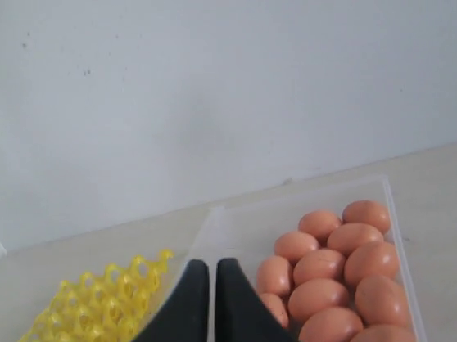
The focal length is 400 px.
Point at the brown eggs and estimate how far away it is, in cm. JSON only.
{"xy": [323, 282], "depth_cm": 39.6}
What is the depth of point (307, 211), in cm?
54.9
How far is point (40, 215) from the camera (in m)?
0.996
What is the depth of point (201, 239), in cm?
53.1
